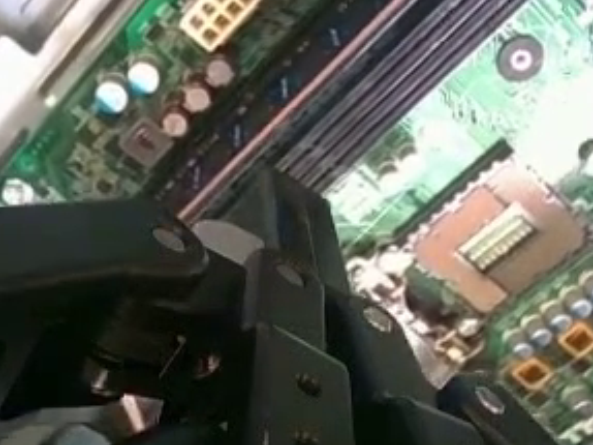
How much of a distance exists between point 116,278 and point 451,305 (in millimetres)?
167

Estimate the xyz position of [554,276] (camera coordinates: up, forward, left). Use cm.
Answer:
(-1.6, 24.6, -7.6)

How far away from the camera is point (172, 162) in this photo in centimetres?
21.6

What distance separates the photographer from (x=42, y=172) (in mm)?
222

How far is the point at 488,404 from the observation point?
0.374 feet

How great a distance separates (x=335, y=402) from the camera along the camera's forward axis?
0.090 m

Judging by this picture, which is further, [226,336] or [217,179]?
[217,179]

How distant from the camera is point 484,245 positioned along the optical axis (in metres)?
0.240

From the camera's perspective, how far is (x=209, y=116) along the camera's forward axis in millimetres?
206

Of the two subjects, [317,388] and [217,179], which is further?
[217,179]

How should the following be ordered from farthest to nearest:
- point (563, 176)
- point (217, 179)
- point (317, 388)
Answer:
point (563, 176) > point (217, 179) > point (317, 388)

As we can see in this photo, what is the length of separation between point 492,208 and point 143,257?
148mm

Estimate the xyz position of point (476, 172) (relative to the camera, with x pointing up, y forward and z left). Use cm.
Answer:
(1.4, 22.9, -5.0)

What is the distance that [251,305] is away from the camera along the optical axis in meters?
0.109

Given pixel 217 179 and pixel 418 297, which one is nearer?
pixel 217 179

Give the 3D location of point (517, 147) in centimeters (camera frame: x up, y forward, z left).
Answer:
(2.0, 22.7, -6.0)

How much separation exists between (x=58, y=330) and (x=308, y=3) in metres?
0.123

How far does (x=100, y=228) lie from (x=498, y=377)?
193 millimetres

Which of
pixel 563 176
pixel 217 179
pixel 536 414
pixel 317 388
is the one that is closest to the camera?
pixel 317 388

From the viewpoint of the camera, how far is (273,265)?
0.405 ft

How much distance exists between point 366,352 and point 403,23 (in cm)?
11.3

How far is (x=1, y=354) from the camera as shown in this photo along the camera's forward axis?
0.092m

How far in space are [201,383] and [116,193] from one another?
0.129 meters
